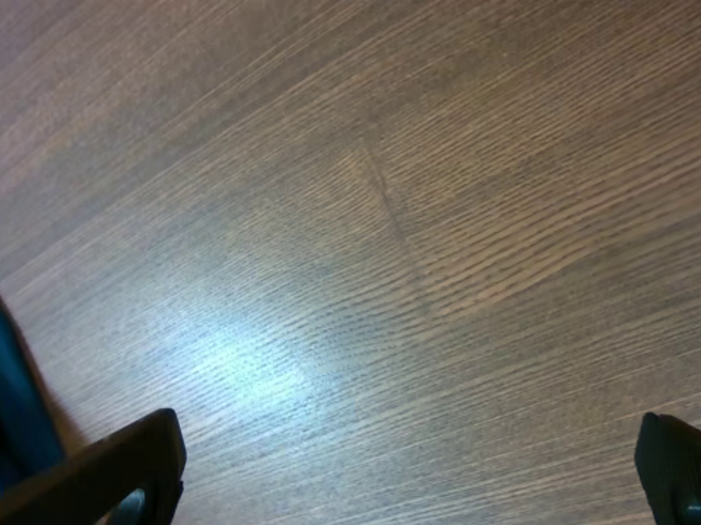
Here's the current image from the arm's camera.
Q1. Side offset from my fingertips to the navy cloth seen at column 8, row 438 in cm?
A1. left: 27 centimetres

Q2. How far ahead of your fingertips is the navy cloth seen at column 8, row 438, counting only the way the gripper faces in cm?
A2. 15 centimetres

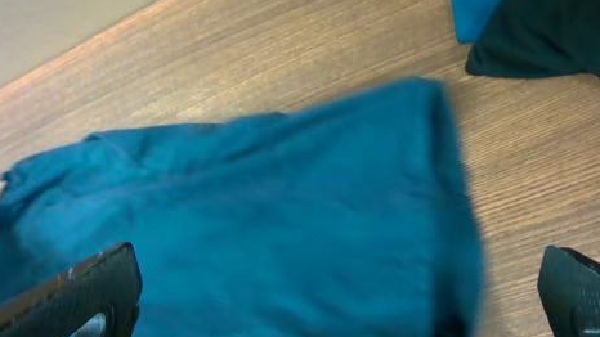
Q3. Side offset from my fingertips to the royal blue garment seen at column 291, row 215 in cm?
A3. left: 5 centimetres

Q4. How far ahead of your fingertips is the royal blue garment seen at column 291, row 215, counting only the way the gripper faces in cm?
A4. 20 centimetres

